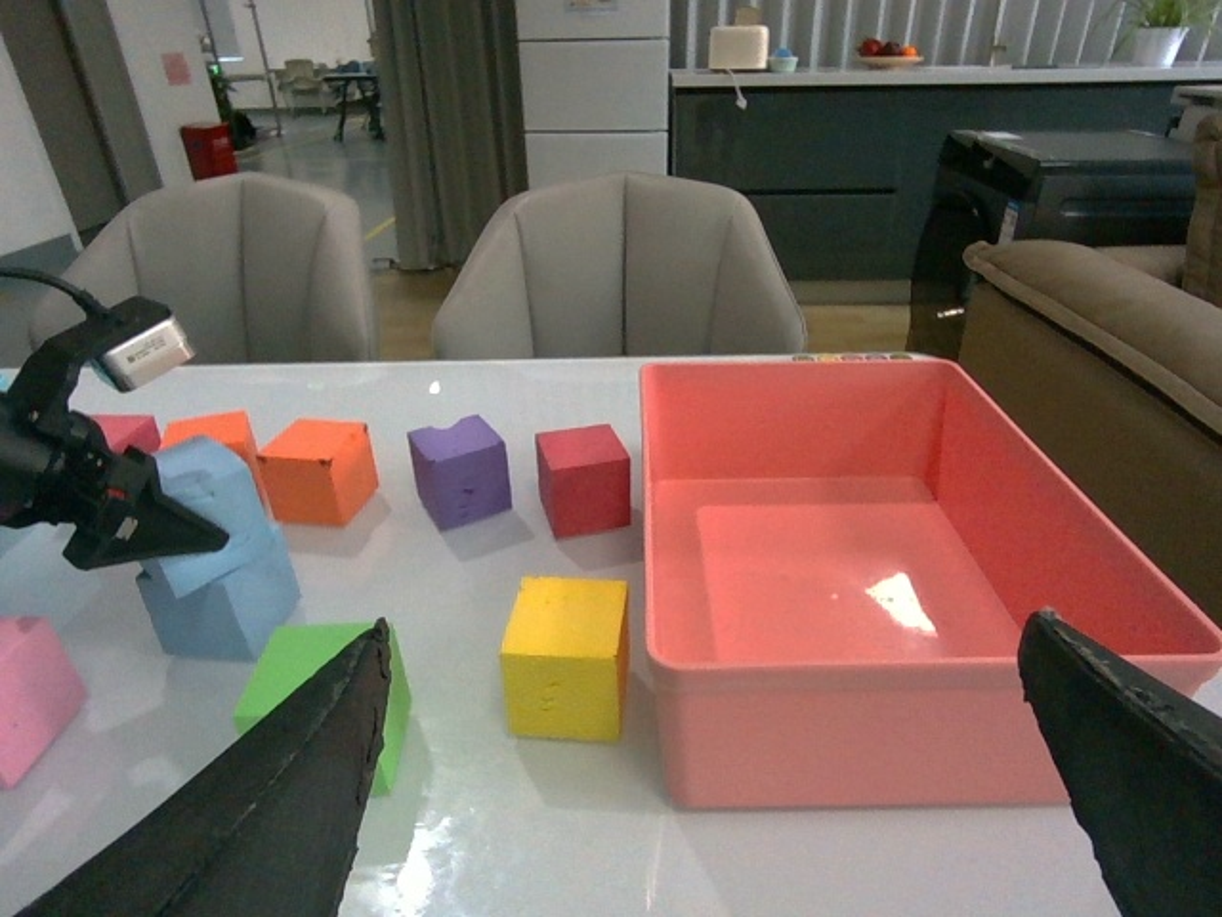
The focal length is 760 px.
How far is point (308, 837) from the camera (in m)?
0.078
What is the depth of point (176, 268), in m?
1.042
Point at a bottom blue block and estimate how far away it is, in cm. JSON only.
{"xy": [226, 608], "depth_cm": 43.9}
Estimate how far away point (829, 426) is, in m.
0.607
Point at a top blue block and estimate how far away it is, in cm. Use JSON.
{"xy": [203, 486], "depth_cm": 41.4}
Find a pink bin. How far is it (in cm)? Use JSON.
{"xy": [860, 705], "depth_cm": 32.2}
